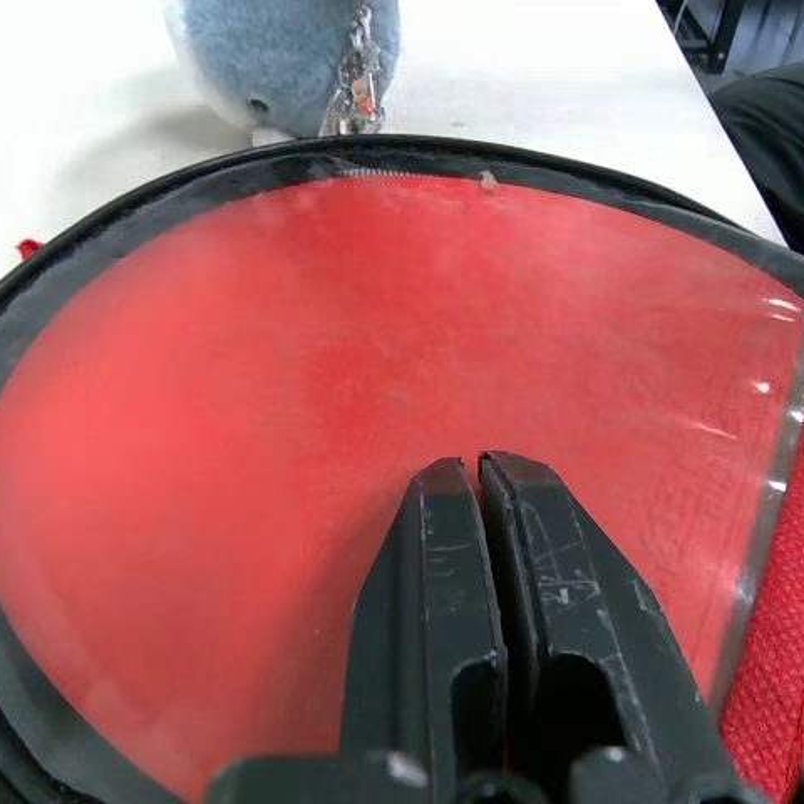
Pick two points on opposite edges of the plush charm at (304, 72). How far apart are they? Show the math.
True size ~ 6.4 cm
Edge pixels: (186, 72), (392, 72)
Apparent size = 392 - 186 = 206 px
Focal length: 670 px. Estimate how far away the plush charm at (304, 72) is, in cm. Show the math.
Distance = focal length * true size / apparent size = 670 * 6.4 / 206 = 20.8 cm
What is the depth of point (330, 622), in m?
0.09
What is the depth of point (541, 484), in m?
0.08
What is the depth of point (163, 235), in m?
0.15
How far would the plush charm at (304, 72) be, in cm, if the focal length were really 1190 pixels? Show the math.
Distance = focal length * true size / apparent size = 1190 * 6.4 / 206 = 37.0 cm
